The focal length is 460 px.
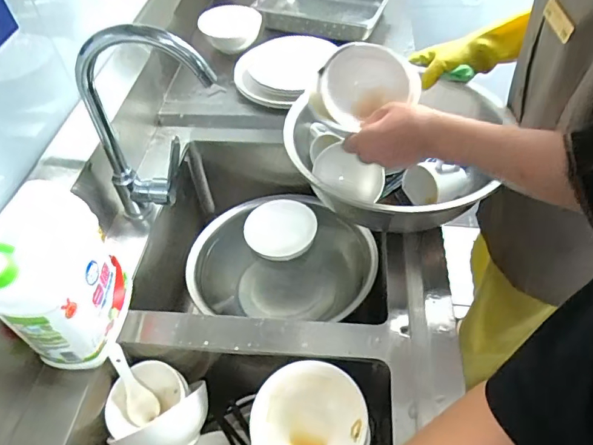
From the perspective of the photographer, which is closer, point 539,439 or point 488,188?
point 539,439

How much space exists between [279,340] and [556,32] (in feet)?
1.695

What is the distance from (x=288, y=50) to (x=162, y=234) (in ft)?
1.630

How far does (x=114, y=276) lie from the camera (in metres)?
0.605

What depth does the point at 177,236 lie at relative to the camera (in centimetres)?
91.7

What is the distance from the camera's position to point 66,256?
0.518 meters

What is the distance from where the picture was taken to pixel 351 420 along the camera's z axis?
633mm

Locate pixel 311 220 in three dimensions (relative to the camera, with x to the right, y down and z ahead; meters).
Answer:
(0.032, -0.005, 0.985)

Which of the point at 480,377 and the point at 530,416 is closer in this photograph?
the point at 530,416

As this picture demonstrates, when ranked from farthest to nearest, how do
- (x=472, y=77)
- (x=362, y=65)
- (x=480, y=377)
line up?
(x=480, y=377) > (x=472, y=77) > (x=362, y=65)

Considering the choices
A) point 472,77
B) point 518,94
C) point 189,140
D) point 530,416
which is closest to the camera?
point 530,416

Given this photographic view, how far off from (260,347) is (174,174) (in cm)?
31.8

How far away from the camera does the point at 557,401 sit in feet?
1.019

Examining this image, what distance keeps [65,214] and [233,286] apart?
48.7cm

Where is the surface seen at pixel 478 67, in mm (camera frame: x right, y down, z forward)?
(328, -279, 811)

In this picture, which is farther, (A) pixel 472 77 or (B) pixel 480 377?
(B) pixel 480 377

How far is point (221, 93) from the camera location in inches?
39.13

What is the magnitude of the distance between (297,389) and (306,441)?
0.068 m

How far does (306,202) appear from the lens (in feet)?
3.293

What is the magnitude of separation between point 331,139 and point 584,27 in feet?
1.300

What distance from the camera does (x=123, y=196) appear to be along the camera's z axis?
76.0 centimetres

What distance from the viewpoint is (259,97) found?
94.0 cm

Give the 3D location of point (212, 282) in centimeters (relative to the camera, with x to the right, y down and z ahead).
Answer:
(-17.9, 12.8, 97.1)
